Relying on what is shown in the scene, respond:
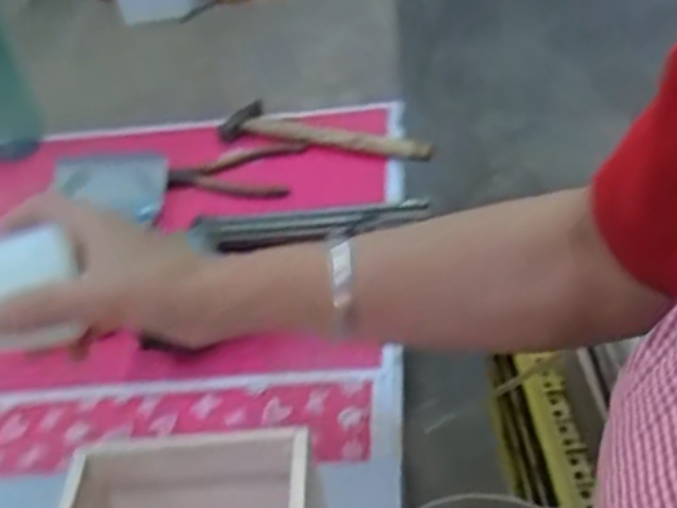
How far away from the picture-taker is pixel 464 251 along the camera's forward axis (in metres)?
0.420

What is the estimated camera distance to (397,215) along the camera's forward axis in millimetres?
675

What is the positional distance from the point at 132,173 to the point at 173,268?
1.393 ft

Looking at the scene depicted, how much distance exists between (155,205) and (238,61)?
0.316 metres

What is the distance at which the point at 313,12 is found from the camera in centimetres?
108.2

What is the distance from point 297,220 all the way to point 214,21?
1.923ft

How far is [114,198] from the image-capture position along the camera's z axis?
82.6 cm

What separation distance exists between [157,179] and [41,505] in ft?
1.333

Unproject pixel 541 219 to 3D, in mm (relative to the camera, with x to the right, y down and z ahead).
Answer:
(110, -19, 414)

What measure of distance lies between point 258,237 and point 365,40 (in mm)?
497

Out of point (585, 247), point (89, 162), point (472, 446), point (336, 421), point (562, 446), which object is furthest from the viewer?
point (472, 446)

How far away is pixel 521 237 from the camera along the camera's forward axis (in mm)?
411

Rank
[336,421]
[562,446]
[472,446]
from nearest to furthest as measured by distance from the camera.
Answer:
[336,421], [562,446], [472,446]

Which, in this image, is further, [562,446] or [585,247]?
[562,446]

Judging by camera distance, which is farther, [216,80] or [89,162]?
[216,80]

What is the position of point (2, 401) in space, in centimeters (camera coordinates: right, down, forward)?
(-25.8, 11.3, 59.4)

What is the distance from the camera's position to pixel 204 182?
2.611 feet

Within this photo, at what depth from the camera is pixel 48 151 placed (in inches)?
35.13

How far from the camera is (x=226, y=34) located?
1070 millimetres

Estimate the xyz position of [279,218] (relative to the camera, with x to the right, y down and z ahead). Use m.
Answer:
(-0.052, -0.032, 0.680)

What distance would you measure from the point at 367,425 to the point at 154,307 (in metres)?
0.181

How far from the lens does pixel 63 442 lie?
551mm
